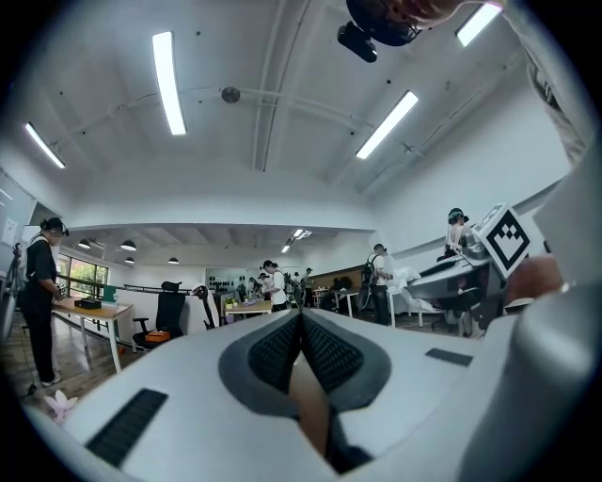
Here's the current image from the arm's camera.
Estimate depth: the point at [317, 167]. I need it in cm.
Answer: approximately 293.3 cm
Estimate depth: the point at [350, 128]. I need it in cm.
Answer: approximately 202.3 cm
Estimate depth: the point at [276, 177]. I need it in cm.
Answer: approximately 282.8 cm
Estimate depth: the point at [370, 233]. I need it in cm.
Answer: approximately 348.3 cm
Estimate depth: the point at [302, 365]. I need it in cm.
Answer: approximately 48.0 cm
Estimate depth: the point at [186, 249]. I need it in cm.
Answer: approximately 476.0 cm
